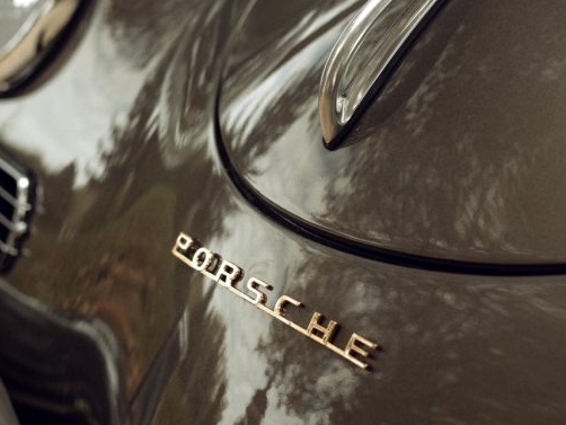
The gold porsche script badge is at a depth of 107.6 cm.
